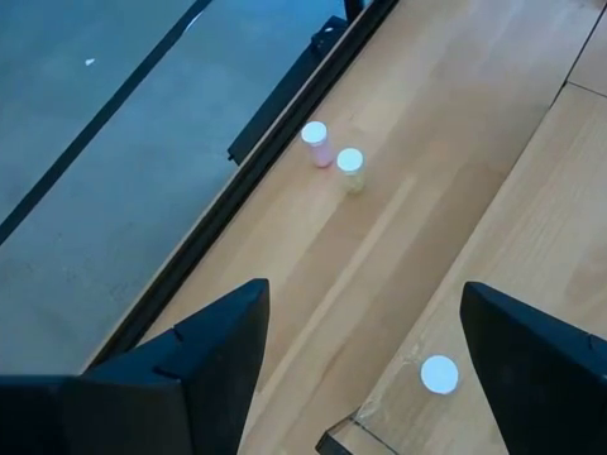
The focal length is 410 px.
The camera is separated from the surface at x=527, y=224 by 37 centimetres.
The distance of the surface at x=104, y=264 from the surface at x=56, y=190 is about 41 centimetres.
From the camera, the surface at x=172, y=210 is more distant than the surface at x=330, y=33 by 52 centimetres.
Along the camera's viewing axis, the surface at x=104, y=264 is 148 centimetres out.
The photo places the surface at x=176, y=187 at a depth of 154 centimetres.
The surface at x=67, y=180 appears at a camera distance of 165 centimetres.
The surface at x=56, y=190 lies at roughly 165 centimetres from the camera.
